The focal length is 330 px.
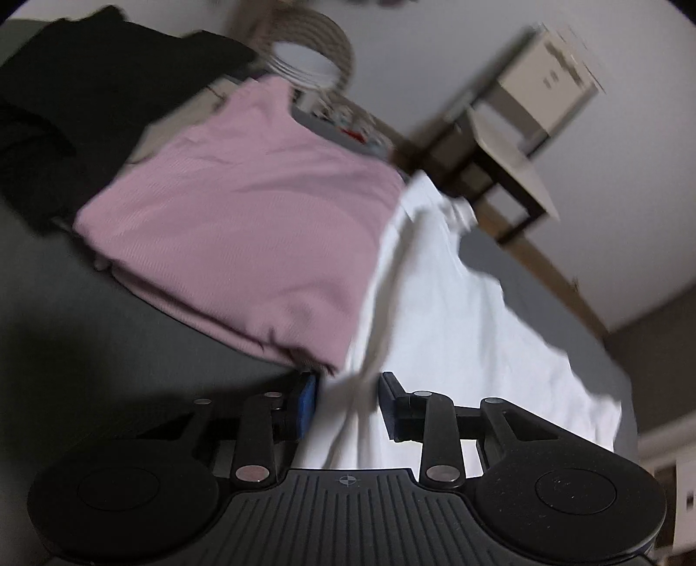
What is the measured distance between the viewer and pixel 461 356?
216 mm

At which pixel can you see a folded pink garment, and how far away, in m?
(244, 227), 0.147 m

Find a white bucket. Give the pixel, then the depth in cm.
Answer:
[305,65], 87.1 cm

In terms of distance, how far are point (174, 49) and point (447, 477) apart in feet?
0.907

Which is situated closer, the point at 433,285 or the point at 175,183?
the point at 175,183

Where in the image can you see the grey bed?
[87, 348]

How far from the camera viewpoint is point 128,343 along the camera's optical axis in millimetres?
125

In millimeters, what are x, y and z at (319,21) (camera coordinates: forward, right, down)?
(969, -100, -1145)

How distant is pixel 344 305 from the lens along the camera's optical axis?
0.522 ft

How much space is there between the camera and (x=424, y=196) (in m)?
0.279

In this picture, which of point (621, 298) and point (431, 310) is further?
point (621, 298)

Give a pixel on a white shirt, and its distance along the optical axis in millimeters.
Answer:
(457, 314), 235 millimeters

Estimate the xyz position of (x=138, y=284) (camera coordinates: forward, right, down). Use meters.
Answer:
(0.132, -0.097, -0.007)

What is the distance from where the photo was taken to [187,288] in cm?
12.8

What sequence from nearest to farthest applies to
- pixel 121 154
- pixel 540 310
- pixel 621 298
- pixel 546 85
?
pixel 121 154, pixel 540 310, pixel 546 85, pixel 621 298

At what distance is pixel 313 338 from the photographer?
14.6 centimetres

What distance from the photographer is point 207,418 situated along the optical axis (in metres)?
0.080

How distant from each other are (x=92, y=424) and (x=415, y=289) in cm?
19.8

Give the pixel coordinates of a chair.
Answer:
[509, 144]

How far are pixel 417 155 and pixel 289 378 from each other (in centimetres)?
145.6

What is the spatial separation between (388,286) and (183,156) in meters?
0.144

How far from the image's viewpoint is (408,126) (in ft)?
4.364
